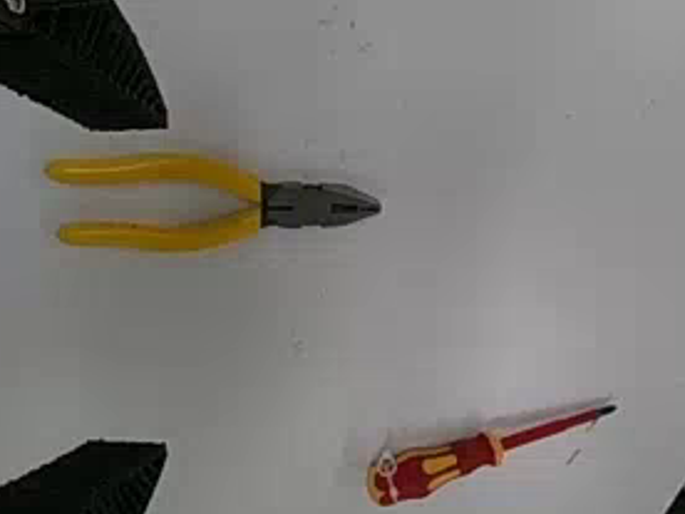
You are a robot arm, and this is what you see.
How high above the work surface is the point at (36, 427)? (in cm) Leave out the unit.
0
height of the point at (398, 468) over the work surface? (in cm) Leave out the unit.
2
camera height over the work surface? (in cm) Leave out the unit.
27
